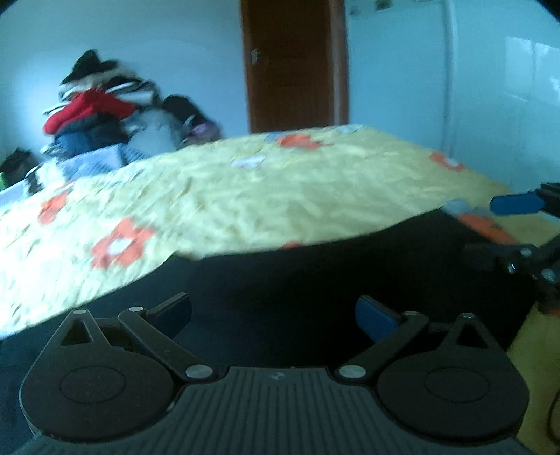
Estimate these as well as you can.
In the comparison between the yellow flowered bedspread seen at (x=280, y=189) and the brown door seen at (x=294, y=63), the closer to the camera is the yellow flowered bedspread.
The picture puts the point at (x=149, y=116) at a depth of 164cm.
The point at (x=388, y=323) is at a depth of 10cm.
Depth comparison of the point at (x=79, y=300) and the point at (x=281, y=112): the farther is the point at (x=281, y=112).
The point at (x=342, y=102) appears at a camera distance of 133cm.
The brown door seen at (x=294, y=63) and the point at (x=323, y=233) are 236cm apart.
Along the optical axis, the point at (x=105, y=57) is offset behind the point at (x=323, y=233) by 124cm.
